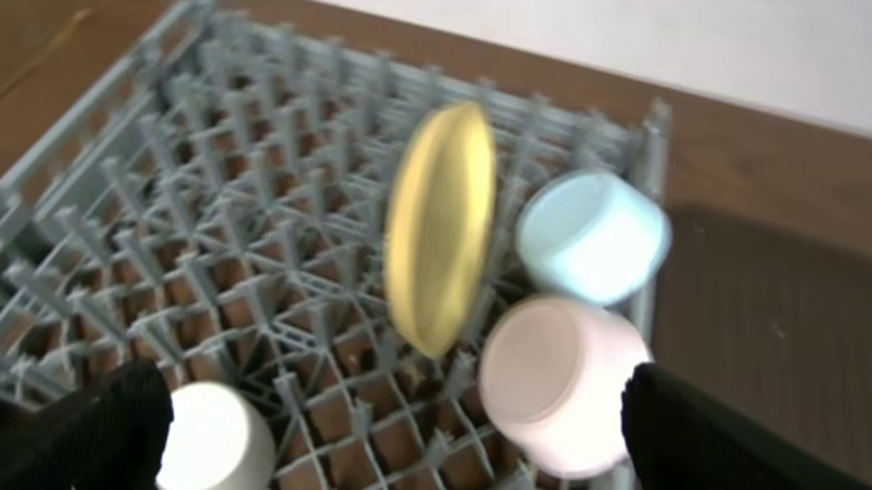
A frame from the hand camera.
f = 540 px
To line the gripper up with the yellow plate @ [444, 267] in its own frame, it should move 4 centimetres to the right and 16 centimetres down.
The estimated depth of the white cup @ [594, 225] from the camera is 39 centimetres.
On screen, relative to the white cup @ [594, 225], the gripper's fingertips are lower.
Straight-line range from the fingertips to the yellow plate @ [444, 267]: 33 centimetres.
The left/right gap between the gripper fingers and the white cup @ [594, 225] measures 14 centimetres to the right.
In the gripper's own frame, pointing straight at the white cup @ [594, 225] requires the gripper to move down.
